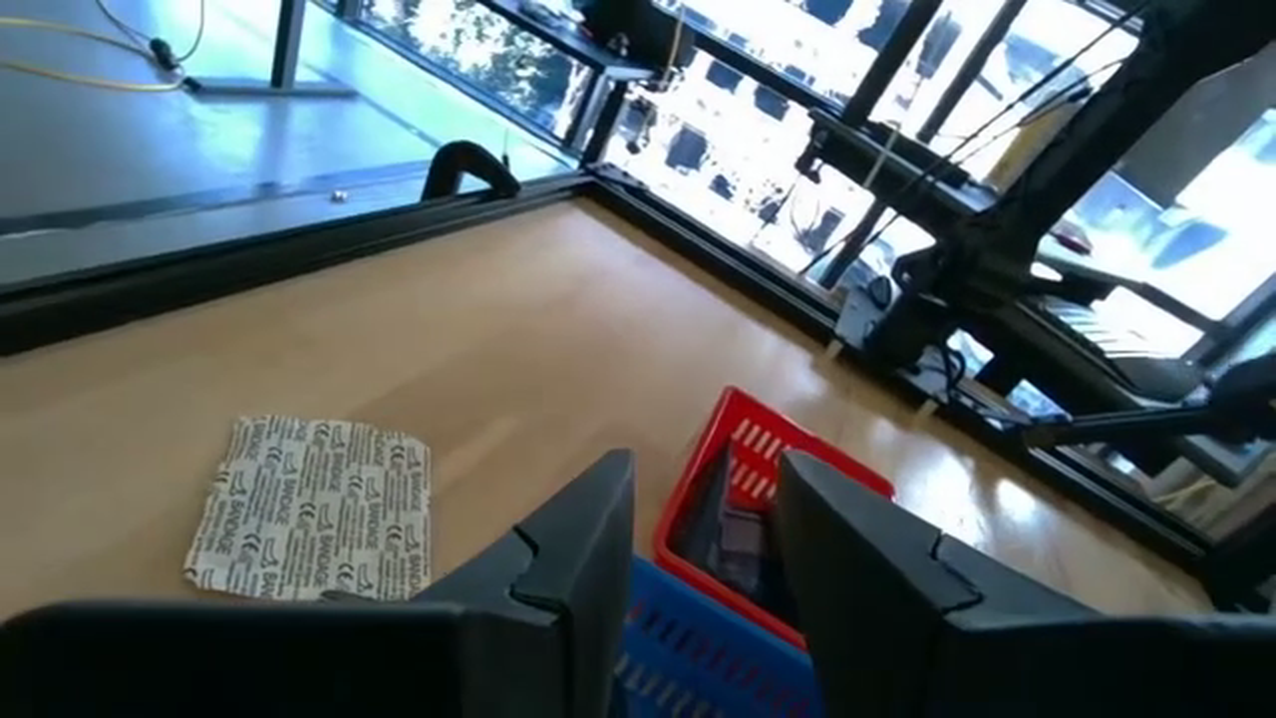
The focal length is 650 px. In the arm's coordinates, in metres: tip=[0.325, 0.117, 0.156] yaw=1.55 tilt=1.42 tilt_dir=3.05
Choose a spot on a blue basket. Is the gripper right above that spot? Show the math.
Blue basket: at (706, 667)
Where the gripper would land: below the image
Gap right in the image ≈ 0.076 m
Gap up in the image ≈ 0.069 m
Image right, in the arm's axes = (cos(yaw), sin(yaw)) = (cos(1.55), sin(1.55)) = (0.021, 1.000)
Image up, in the arm's axes = (-sin(yaw), cos(yaw)) = (-1.000, 0.021)
Move = gap right × image right + gap up × image up = 0.076 × (0.021, 1.000) + 0.069 × (-1.000, 0.021) = (-0.067, 0.077) m
Goal = tip + move = (0.325, 0.117) + (-0.067, 0.077) = (0.258, 0.194) m
Distance to move = √((-0.067)² + 0.077²) = 0.102 m
Lined up (within 0.02 m)? 0.102 ≥ 0.02, so no
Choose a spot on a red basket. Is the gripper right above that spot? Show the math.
Red basket: at (746, 425)
Where the gripper would land: below the image
Gap right in the image ≈ 0.106 m
Gap up in the image ≈ 0.223 m
Image right, in the arm's axes = (cos(yaw), sin(yaw)) = (cos(1.55), sin(1.55)) = (0.021, 1.000)
Image up, in the arm's axes = (-sin(yaw), cos(yaw)) = (-1.000, 0.021)
Move = gap right × image right + gap up × image up = 0.106 × (0.021, 1.000) + 0.223 × (-1.000, 0.021) = (-0.221, 0.111) m
Goal = tip + move = (0.325, 0.117) + (-0.221, 0.111) = (0.104, 0.228) m
Distance to move = √((-0.221)² + 0.111²) = 0.247 m
Lined up (within 0.02 m)? 0.247 ≥ 0.02, so no
